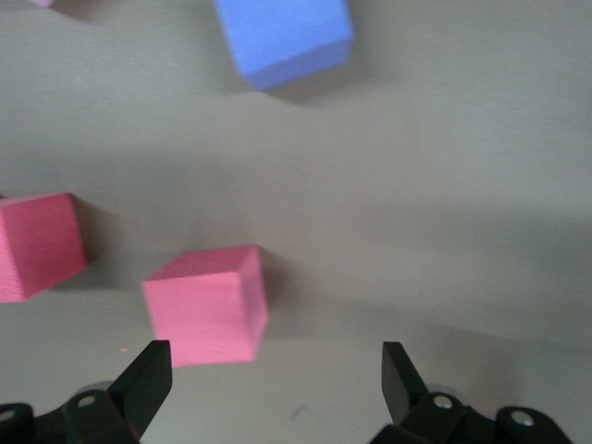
| fingertip-to-red block near column 208, row 306 distance | 68 mm |
